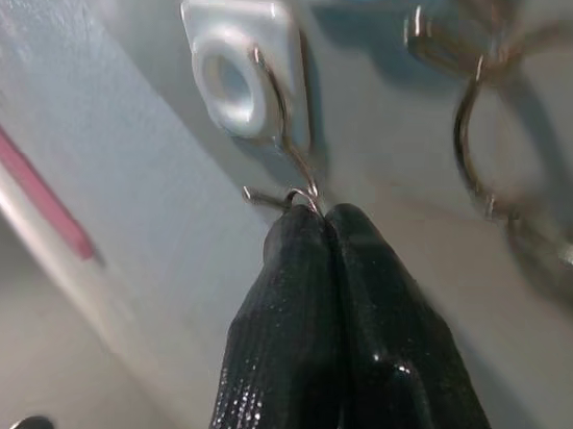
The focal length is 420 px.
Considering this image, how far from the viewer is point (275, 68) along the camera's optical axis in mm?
104

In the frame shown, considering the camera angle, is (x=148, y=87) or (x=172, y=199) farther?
(x=172, y=199)

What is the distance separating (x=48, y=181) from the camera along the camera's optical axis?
0.491 metres

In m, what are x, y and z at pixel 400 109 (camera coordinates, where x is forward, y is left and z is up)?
(0.088, -0.024, 0.022)

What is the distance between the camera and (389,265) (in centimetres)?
7.2

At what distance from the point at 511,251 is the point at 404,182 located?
2.7 cm

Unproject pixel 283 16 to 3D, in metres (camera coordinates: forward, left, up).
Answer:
(0.095, 0.001, 0.045)

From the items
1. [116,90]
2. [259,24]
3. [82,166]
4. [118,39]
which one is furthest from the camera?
[82,166]

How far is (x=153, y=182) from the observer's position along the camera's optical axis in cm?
23.7

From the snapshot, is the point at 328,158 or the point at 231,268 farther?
the point at 231,268

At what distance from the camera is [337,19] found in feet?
0.288

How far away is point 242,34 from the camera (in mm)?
106

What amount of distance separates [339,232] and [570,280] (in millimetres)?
46

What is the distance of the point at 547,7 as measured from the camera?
6.1 cm

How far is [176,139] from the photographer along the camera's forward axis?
0.187 m

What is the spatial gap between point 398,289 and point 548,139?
0.037 meters

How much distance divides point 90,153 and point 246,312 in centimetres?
27.7

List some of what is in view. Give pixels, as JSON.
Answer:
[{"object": "key ring", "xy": [270, 200]}]
